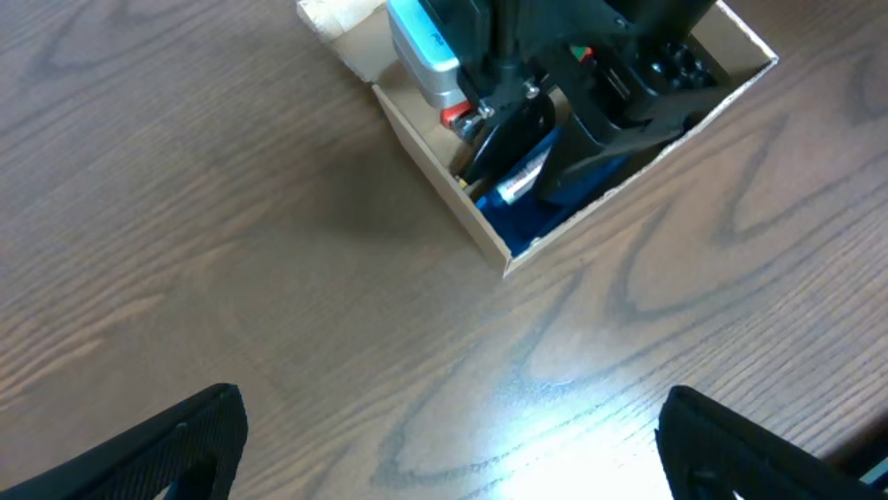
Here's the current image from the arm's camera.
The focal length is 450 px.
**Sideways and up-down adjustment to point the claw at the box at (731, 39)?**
To face the box at (731, 39) head-on, the hand should translate 167 mm right and 68 mm up.

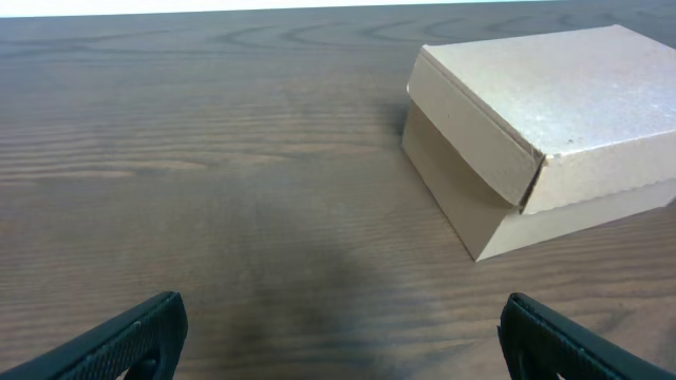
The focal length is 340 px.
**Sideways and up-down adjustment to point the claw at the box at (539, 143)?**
To face the box at (539, 143) head-on, the hand should translate 102 mm right and 17 mm up.

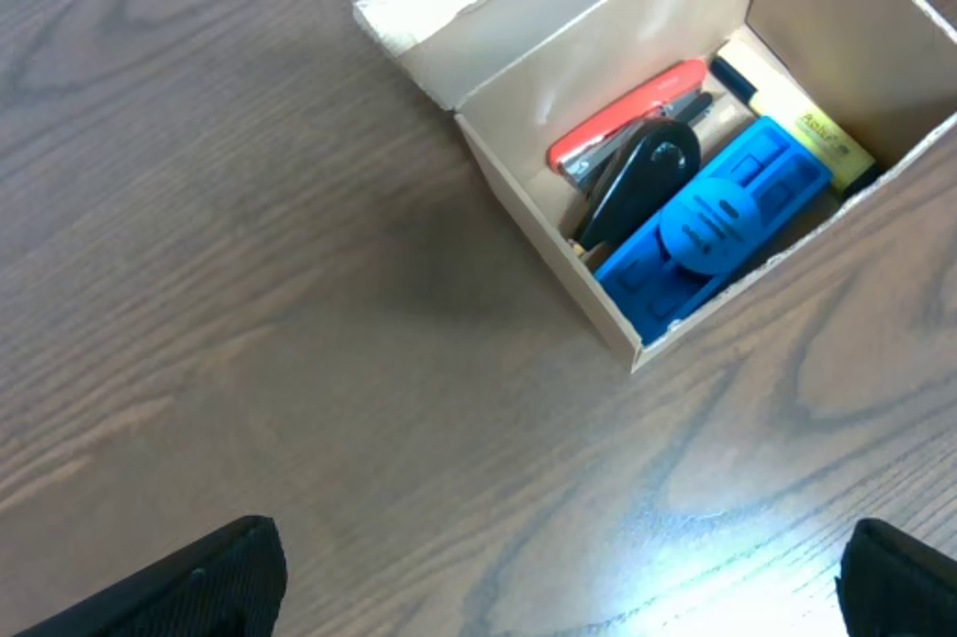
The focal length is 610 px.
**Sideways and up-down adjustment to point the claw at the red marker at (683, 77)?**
To face the red marker at (683, 77) head-on, the hand should translate 72 mm right and 53 mm up.

